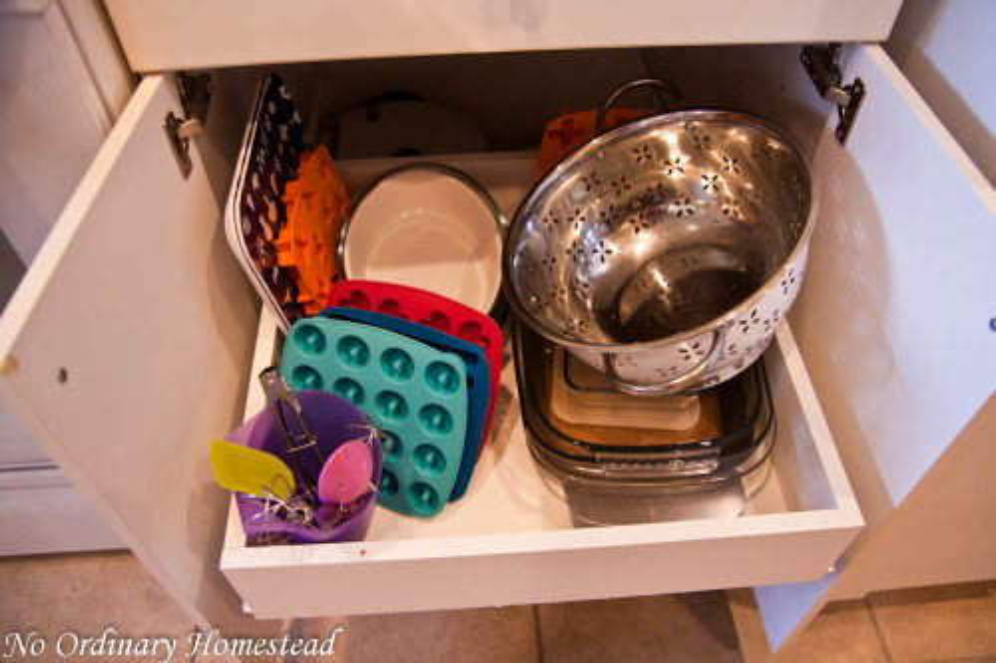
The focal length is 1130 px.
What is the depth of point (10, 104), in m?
0.843
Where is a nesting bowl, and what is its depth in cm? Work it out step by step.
Position in the image: (427, 235)
Opposite edges: (351, 212), (500, 259)
Span in pixels = sqrt((500 - 351)**2 + (259 - 212)**2) = 156 px
Physical span ~ 15.4 cm
Distance = focal length * physical span / span in pixels = 1130 * 15.4 / 156 = 111.6 cm
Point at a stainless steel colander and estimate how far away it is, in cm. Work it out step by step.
Position in the image: (666, 249)
Opposite edges: (522, 317), (809, 174)
Span in pixels = sqrt((809 - 522)**2 + (317 - 174)**2) = 321 px
Physical span ~ 28.8 cm
Distance = focal length * physical span / span in pixels = 1130 * 28.8 / 321 = 101.4 cm
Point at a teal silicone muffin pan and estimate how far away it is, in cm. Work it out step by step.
Position in the image: (391, 403)
Opposite edges: (317, 317), (455, 482)
Span in pixels = sqrt((455 - 317)**2 + (482 - 317)**2) = 215 px
Physical span ~ 17.2 cm
Distance = focal length * physical span / span in pixels = 1130 * 17.2 / 215 = 90.4 cm
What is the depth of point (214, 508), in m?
0.934
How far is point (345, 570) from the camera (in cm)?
85.6
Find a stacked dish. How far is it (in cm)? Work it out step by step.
Position in the image: (646, 450)
Opposite edges: (524, 427), (765, 466)
Span in pixels = sqrt((765 - 524)**2 + (466 - 427)**2) = 244 px
Physical span ~ 20.4 cm
Distance = focal length * physical span / span in pixels = 1130 * 20.4 / 244 = 94.5 cm
